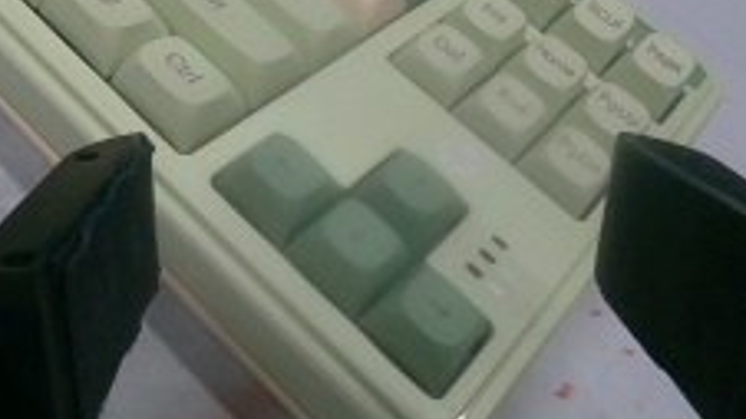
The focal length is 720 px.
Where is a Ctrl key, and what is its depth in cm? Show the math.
Position in the image: (179, 90)
Edge pixels: (137, 50), (219, 131)
Span in the image = √((219 - 137)² + (131 - 50)²) = 115 px
Physical span ≈ 2.3 cm
Distance = focal length · physical span / span in the image = 720 · 2.3 / 115 = 14.4 cm
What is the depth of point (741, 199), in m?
0.08
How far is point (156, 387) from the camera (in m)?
0.13
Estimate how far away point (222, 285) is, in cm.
13.0
